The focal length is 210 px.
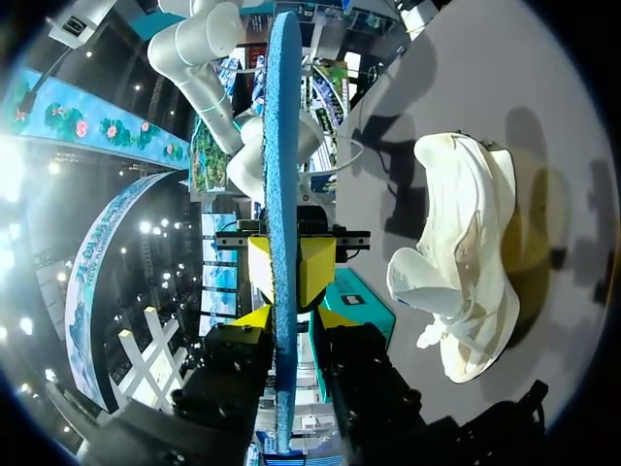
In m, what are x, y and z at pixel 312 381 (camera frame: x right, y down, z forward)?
(0.239, 3.810, 4.267)

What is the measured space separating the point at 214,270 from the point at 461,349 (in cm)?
713.4

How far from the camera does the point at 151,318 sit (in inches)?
146.74

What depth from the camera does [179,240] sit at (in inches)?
216.50

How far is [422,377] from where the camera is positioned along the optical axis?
259 mm

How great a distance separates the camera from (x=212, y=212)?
619.2 centimetres

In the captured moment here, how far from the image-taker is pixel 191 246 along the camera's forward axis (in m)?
6.15

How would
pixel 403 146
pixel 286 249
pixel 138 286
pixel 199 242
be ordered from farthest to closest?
pixel 199 242 → pixel 138 286 → pixel 403 146 → pixel 286 249

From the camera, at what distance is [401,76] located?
32.4cm

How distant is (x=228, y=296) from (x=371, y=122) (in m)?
7.07

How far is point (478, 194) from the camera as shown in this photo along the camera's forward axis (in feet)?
0.41

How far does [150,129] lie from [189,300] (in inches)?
213.65

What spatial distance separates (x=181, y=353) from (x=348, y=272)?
265.38 inches

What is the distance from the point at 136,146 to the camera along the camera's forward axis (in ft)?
10.10

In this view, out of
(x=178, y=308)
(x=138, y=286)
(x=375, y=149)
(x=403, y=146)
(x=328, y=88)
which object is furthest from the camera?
(x=178, y=308)

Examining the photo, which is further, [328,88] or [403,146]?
[328,88]

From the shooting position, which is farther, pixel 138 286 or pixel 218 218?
pixel 218 218

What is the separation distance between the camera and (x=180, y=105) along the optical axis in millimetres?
4375

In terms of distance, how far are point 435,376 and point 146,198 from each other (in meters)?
5.45

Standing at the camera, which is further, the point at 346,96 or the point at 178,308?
the point at 178,308

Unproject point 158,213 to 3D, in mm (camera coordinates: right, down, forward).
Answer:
(-3777, -501, 4381)

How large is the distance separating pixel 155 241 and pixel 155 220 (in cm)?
54.7

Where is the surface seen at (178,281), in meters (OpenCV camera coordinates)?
(-3.935, 1.527, 5.460)
